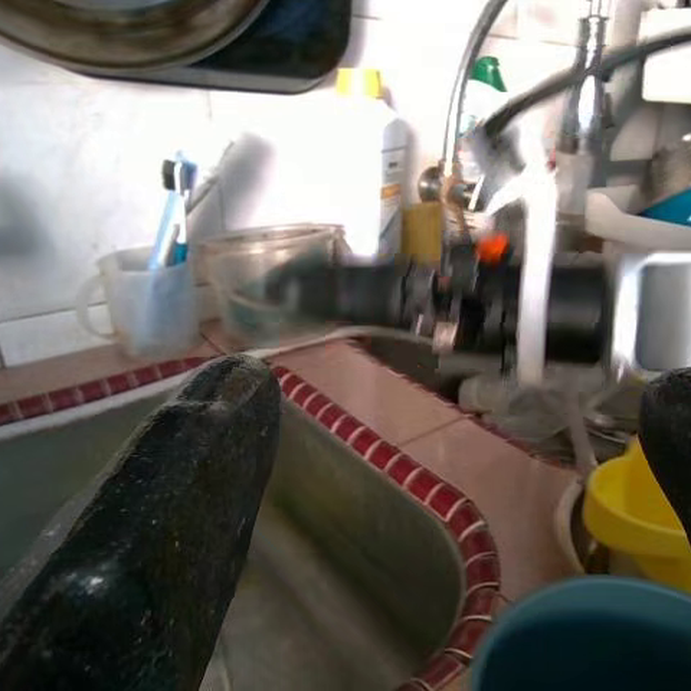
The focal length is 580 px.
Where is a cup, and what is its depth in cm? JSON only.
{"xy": [150, 303], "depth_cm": 44.2}
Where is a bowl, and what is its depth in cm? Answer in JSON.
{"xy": [592, 632], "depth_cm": 16.4}
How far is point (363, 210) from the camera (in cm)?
51.3
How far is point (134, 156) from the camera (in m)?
0.458
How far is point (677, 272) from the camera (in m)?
0.211
